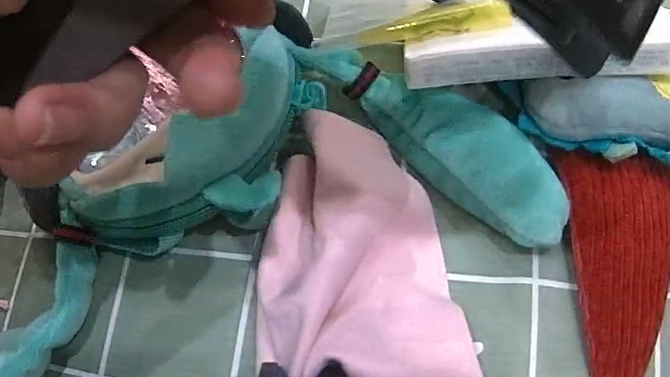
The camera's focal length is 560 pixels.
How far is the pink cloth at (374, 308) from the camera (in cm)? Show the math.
Actual size ≈ 5.6 cm
Opposite edges: (256, 324), (451, 298)
Size in the image = √((451 - 256)² + (324 - 298)²) = 197 px
Distance = focal length × actual size / size in the image = 560 × 5.6 / 197 = 15.9 cm
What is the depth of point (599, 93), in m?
0.154
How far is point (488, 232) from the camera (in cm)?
17.7
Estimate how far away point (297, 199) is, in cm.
16.8
